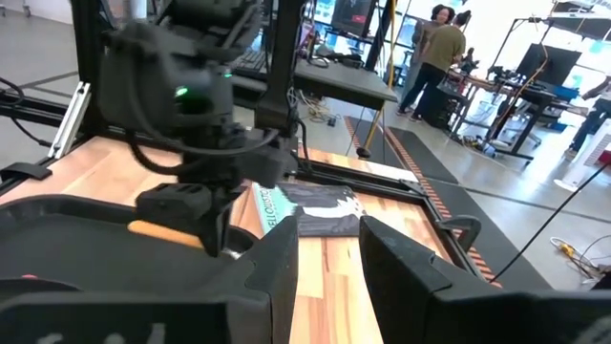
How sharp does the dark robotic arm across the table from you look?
Blurry and out of focus

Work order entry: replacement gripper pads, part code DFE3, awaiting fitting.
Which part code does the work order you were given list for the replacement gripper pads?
The part code listed for the replacement gripper pads is DFE3.

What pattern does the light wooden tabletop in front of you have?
It has a pattern of joined wooden strips in slightly different light brown tones.

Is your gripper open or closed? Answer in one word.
Open

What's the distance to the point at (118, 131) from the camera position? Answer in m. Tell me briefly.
0.63 m or so.

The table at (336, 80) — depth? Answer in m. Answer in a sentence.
That's 1.01 m.

